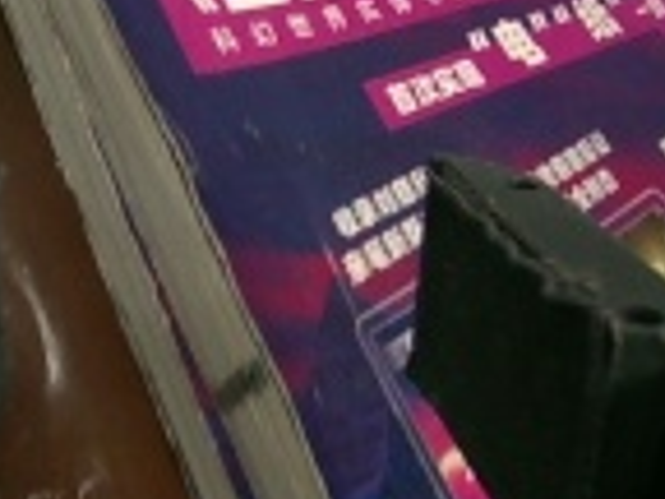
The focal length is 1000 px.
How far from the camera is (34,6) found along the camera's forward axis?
0.509ft

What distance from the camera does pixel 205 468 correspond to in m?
0.138

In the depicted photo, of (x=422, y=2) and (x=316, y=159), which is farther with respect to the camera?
(x=422, y=2)

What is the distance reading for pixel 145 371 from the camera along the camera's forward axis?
14.4 cm

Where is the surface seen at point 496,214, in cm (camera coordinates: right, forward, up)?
(1.4, 9.5, 0.3)

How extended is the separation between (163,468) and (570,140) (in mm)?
110

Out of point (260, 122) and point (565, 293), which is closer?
point (565, 293)

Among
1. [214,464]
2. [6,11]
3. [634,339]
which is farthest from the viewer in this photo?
[6,11]

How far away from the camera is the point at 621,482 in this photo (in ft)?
0.264

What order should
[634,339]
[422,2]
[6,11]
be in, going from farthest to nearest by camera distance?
[422,2] → [6,11] → [634,339]

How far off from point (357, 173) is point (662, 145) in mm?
84

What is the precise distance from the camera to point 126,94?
0.144 m

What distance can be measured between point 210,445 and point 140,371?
0.016 meters

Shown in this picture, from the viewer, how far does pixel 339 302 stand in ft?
0.493

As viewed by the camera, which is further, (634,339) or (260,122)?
(260,122)

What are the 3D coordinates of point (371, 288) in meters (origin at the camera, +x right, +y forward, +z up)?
(0.005, 0.156, -0.006)

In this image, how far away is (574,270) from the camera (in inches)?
3.35

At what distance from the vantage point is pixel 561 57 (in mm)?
220

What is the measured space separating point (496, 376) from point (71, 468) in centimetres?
6.3

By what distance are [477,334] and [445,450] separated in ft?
0.186

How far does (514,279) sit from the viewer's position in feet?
0.292

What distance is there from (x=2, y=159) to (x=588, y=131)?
12.0 cm

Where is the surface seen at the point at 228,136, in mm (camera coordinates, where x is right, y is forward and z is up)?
(-16, 152, 17)
